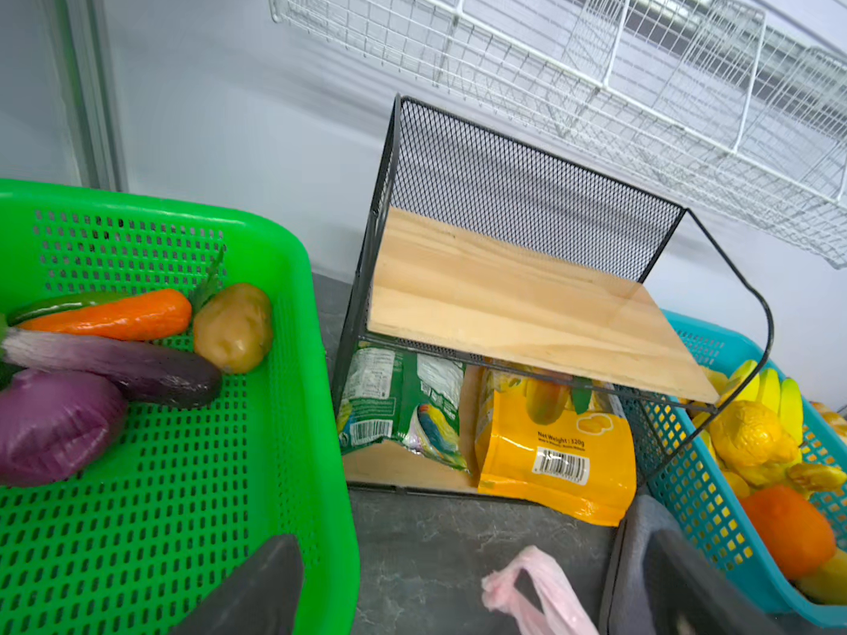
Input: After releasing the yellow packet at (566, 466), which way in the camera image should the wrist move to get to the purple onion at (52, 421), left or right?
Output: left
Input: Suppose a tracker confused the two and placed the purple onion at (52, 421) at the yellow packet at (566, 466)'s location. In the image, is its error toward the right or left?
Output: right
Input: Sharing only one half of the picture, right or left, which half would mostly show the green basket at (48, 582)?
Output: left
